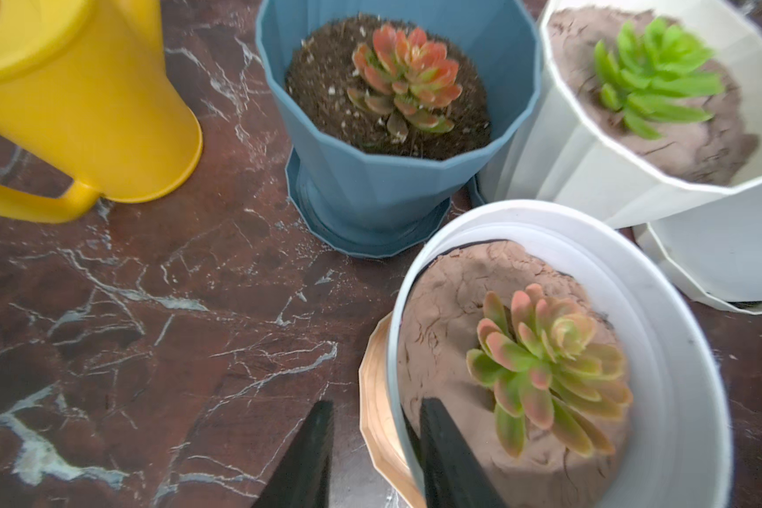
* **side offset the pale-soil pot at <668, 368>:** 122 millimeters right
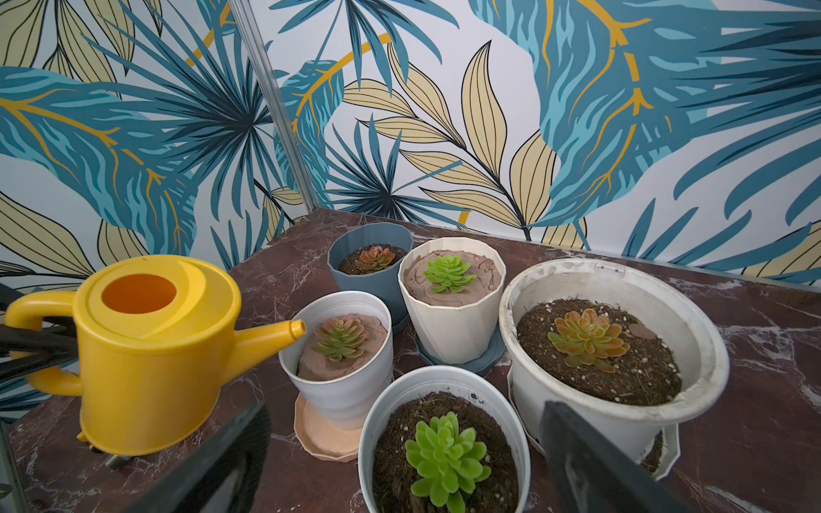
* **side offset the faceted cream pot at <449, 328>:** 51 millimeters right
